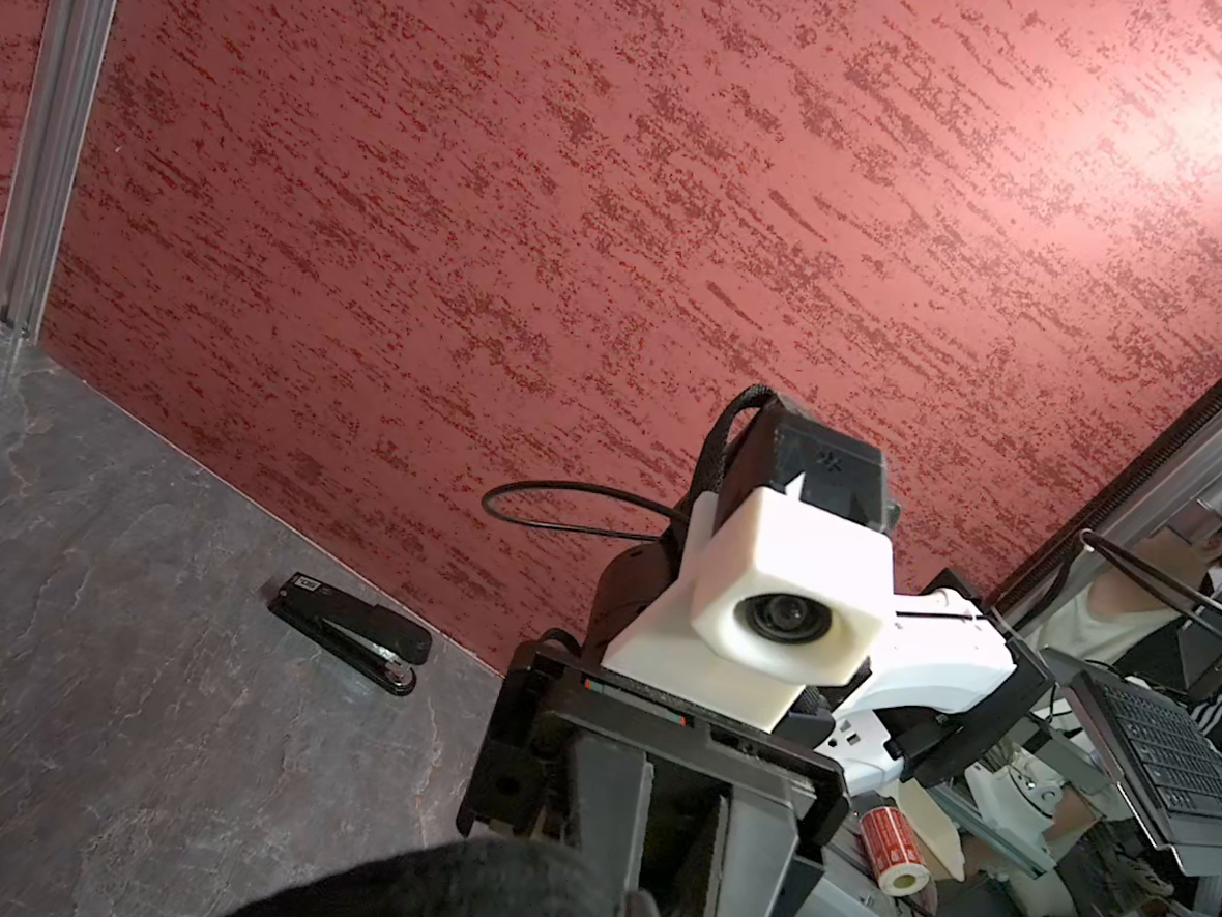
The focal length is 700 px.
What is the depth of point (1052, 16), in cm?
53.0
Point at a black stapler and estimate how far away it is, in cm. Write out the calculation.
Location: (361, 631)
Endpoints: (287, 580), (415, 665)
Apparent span = √((415 − 287)² + (665 − 580)²) = 154 px
Real span ≈ 13.9 cm
Depth = focal length × real span ÷ apparent span = 700 × 13.9 ÷ 154 = 63.2 cm
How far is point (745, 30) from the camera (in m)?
0.565
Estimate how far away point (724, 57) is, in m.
0.573
